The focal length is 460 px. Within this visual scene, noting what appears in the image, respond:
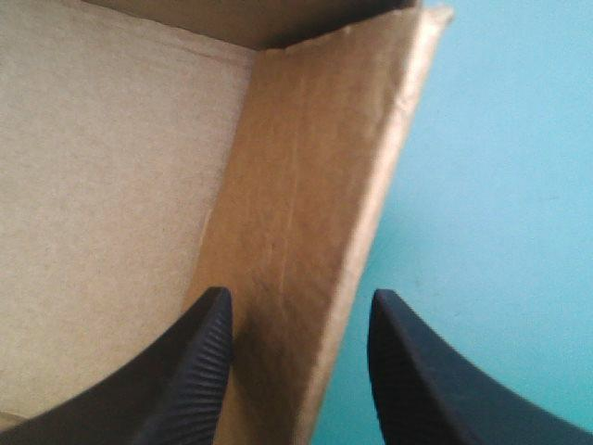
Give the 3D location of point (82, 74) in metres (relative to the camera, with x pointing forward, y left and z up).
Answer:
(0.176, 0.081, 0.048)

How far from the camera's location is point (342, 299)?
88 mm

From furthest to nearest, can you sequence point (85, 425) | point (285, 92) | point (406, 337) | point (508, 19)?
point (508, 19) > point (285, 92) > point (406, 337) > point (85, 425)

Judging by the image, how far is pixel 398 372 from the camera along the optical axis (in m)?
0.094

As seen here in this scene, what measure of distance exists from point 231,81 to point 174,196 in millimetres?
50

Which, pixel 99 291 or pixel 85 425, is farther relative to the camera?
pixel 99 291

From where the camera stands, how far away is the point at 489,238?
0.181 meters

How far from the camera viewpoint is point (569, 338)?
0.186 metres

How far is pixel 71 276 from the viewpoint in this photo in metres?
0.187

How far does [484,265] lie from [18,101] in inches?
7.58

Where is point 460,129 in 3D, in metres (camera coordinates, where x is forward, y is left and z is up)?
(0.175, -0.063, 0.027)

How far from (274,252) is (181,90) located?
0.296ft

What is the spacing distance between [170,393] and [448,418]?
0.138 feet

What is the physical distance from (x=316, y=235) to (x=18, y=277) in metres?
0.149

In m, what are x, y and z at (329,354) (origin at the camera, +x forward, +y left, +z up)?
(0.089, -0.007, -0.030)

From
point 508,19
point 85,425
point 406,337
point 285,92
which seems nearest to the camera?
point 85,425

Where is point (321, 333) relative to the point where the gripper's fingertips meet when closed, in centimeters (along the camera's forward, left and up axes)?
(-3.3, -0.4, 0.6)

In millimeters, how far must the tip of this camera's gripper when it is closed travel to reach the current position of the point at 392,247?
72

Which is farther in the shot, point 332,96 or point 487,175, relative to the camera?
point 487,175

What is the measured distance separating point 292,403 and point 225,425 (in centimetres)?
4.1

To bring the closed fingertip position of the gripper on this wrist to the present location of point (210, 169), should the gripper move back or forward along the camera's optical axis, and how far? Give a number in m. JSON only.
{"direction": "forward", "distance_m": 0.058}

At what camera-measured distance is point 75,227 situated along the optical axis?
0.605 ft

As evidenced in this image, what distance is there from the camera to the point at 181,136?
179mm

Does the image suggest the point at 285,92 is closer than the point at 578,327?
Yes

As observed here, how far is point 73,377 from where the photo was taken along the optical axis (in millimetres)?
193

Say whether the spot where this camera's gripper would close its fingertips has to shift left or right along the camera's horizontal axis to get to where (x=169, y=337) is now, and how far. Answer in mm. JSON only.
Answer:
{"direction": "left", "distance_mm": 26}

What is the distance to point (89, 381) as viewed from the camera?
0.635 ft
